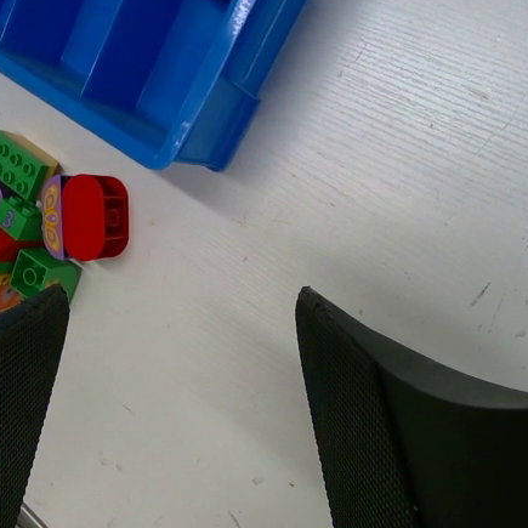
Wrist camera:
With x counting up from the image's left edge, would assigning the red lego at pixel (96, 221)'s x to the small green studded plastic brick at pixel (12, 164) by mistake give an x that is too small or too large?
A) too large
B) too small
A) too large
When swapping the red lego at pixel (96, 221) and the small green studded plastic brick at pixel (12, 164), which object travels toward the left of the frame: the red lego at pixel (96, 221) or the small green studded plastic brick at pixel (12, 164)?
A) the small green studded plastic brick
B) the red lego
B) the red lego
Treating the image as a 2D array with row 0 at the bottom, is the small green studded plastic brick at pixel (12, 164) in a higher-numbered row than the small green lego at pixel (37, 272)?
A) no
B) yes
B) yes
